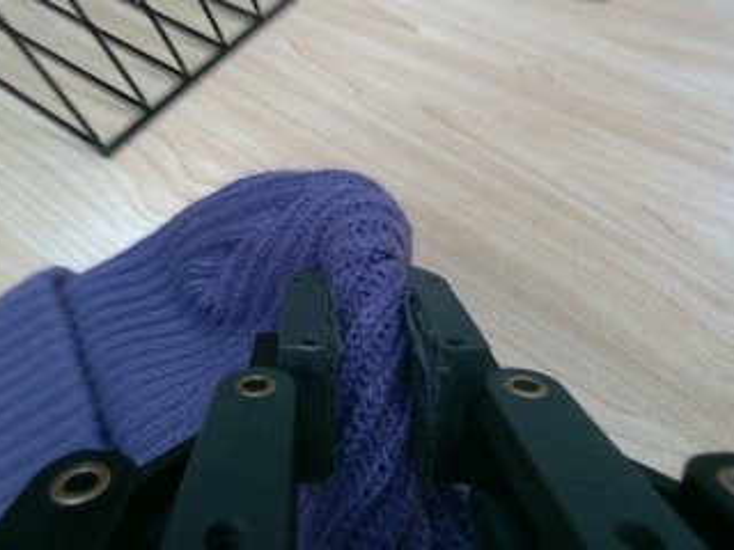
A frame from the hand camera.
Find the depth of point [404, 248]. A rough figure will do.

In this image, the depth of point [404, 248] is roughly 12 cm.

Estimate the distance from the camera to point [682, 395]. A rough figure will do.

In this image, the depth of point [682, 395] is roughly 20 cm.

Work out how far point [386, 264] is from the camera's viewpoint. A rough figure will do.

Point [386, 264] lies at roughly 10 cm from the camera.

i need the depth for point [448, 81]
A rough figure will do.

The camera depth at point [448, 81] is 28 cm.

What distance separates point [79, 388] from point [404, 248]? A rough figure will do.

Point [79, 388] and point [404, 248] are 14 cm apart.

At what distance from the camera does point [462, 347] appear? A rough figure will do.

Measured from the camera, point [462, 347] is 8 cm away.

